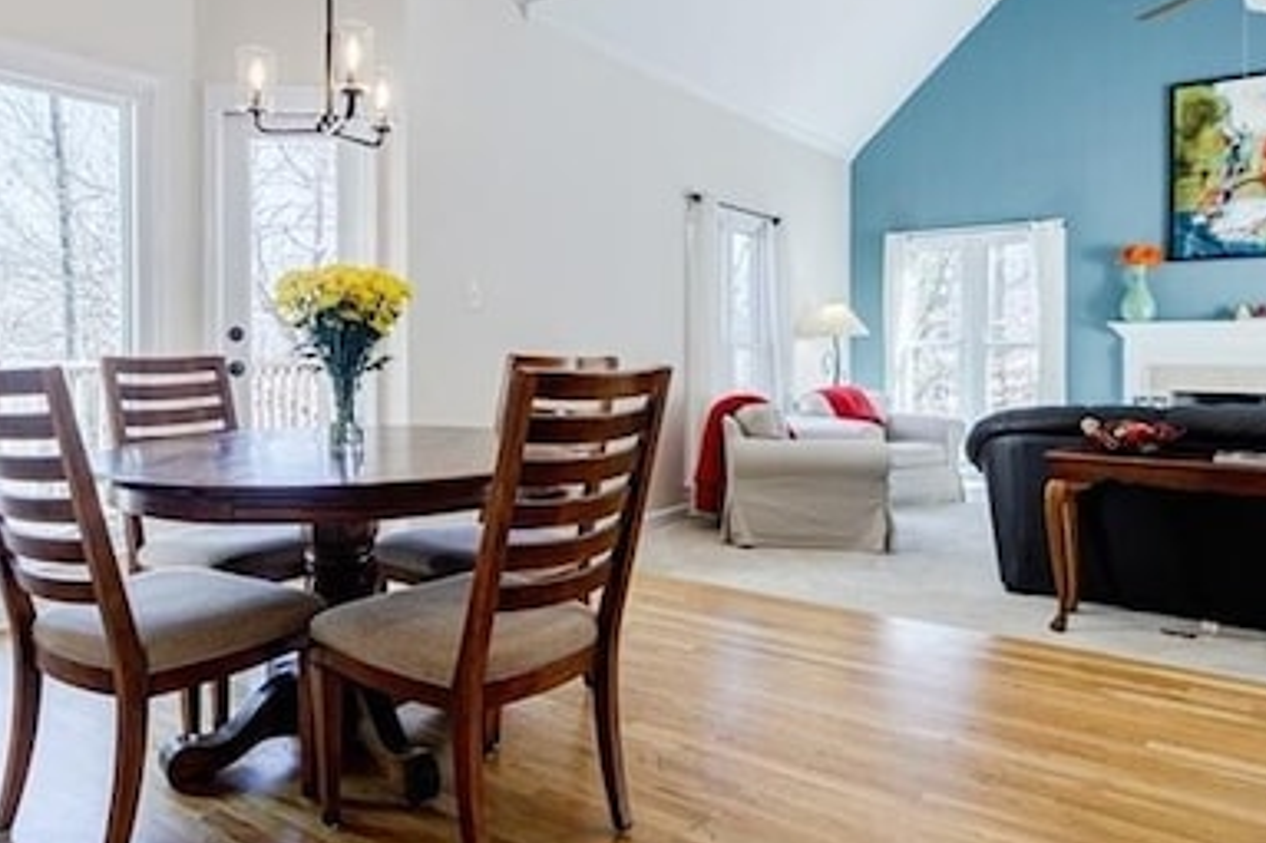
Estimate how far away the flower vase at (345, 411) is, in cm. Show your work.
Endpoints: (347, 376), (347, 459)
Real size ≈ 20.5 cm
Apparent size = 459 - 376 = 83 px
Focal length ≈ 970 px
Depth = focal length · real size / apparent size = 970 · 20.5 / 83 = 239.6 cm
